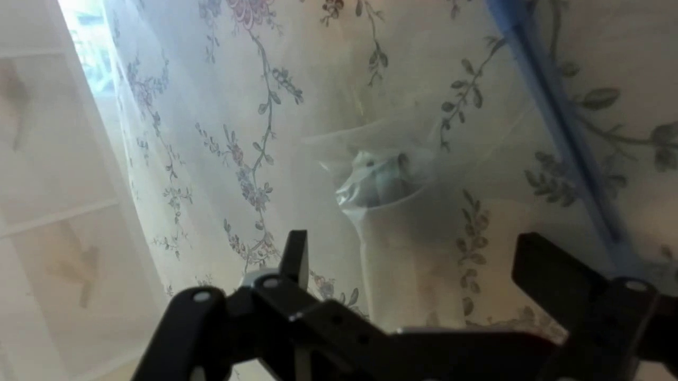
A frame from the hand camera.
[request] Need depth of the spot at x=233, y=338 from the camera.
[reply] about 11.3 cm
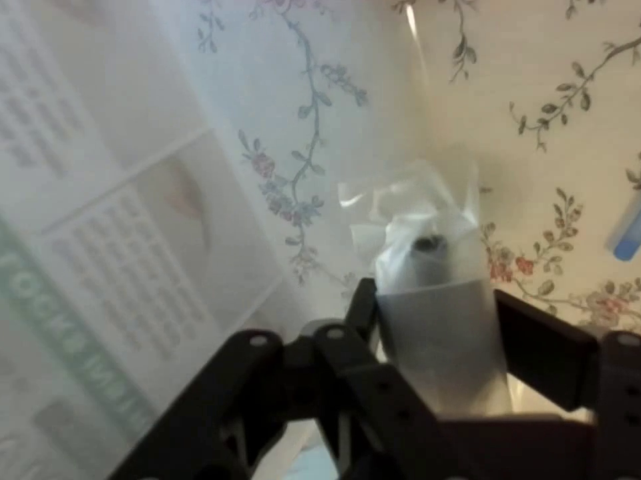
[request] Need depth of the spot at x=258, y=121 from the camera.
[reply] about 24.4 cm
